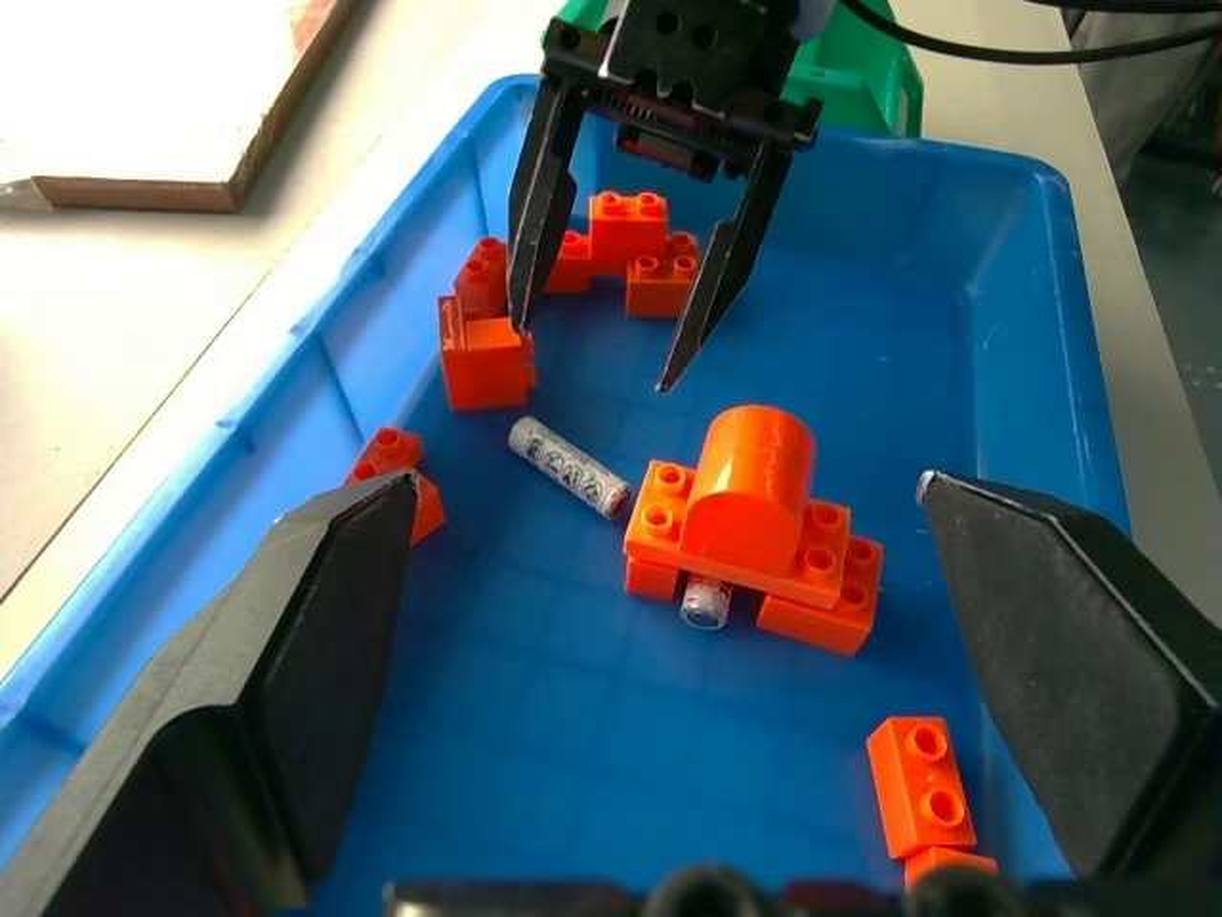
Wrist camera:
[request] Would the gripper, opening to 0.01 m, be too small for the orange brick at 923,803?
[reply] Yes.
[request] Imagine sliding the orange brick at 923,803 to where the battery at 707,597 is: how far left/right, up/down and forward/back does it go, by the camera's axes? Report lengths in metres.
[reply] Left by 0.046 m / up by 0.042 m / forward by 0.040 m.
